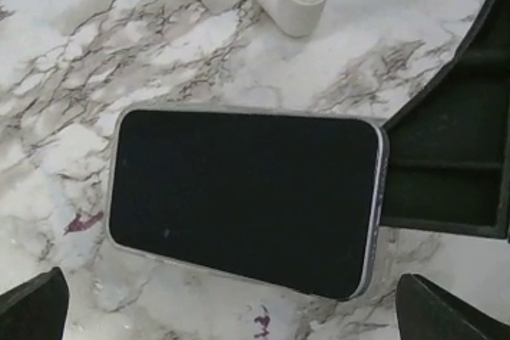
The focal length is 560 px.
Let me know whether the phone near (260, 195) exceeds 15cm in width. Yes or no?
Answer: No.
